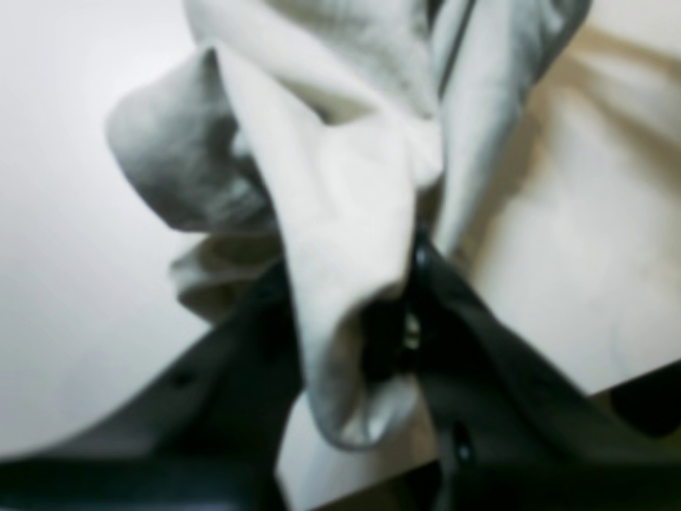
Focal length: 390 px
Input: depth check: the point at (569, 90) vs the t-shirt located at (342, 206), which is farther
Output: My answer is the point at (569, 90).
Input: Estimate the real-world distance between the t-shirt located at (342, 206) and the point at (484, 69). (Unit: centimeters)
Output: It's about 7.2 centimeters.
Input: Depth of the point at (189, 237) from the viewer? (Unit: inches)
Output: The point at (189, 237) sits about 7.1 inches away.
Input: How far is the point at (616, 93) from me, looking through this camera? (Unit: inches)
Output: Approximately 8.5 inches.
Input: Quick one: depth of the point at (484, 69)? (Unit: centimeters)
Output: Close to 12.4 centimeters.
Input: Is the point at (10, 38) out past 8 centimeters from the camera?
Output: yes
